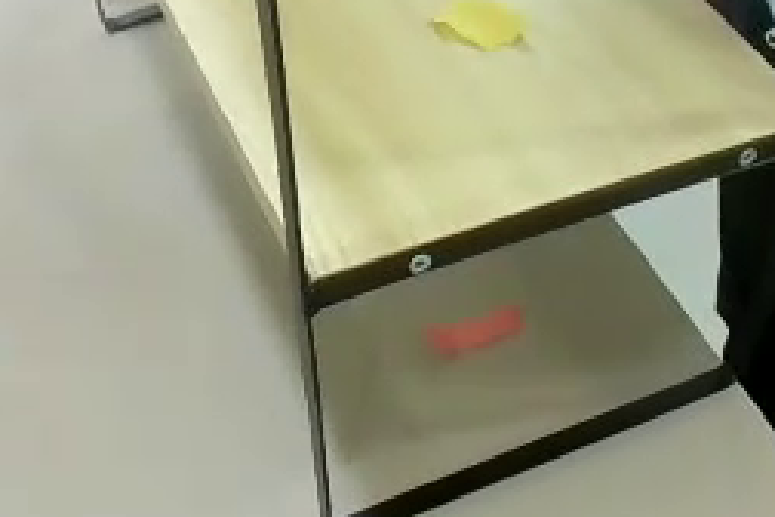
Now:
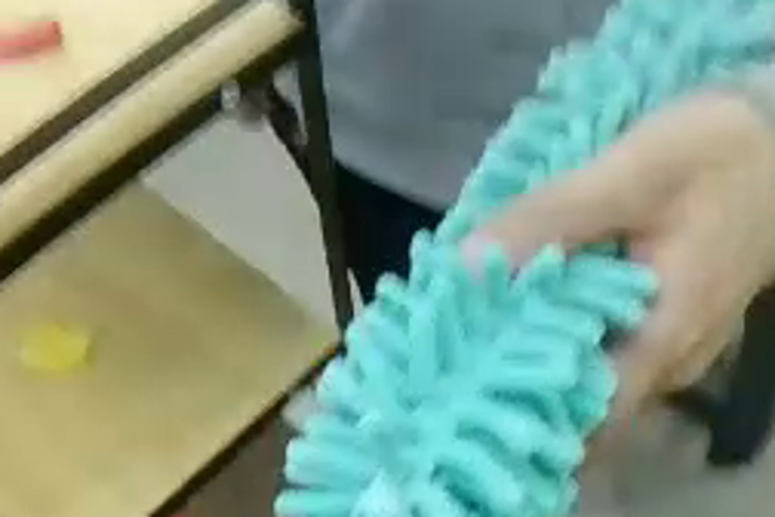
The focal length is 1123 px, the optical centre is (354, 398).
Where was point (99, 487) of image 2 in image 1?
[491, 160]
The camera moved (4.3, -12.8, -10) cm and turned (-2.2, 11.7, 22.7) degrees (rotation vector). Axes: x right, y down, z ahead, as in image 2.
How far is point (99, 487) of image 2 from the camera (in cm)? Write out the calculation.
Match in image 1: (491, 160)
Lens distortion: small
Without the rotation = (491, 160) rotated by (2.2, -11.7, -22.7) degrees = (154, 125)
Parallax in y = 125 − 487 = -362 px
Pixels from centre = 125 − 398 = -273 px
Depth = (focal length × move down − pixels from centre × move ahead) ÷ parallax = (1123 × (-12.8) − (-273) × (-10)) ÷ (-362) = (-14374.4 − 2730) ÷ (-362) = -17104.4 ÷ (-362) = 47.2 cm
